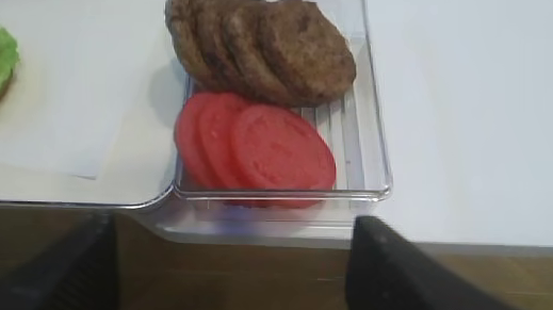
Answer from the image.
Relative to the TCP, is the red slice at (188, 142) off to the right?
No
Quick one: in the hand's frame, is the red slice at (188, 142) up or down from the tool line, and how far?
5.0 cm down
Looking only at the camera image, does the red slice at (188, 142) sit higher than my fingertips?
Yes
